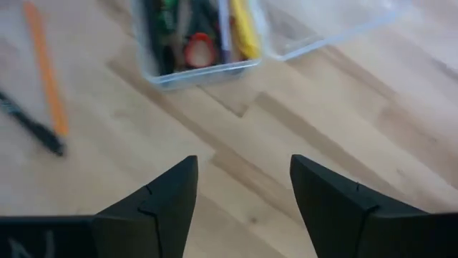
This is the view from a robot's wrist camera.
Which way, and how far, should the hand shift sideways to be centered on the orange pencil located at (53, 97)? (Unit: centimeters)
left: 19.8

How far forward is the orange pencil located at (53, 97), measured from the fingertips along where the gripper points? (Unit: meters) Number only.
0.148

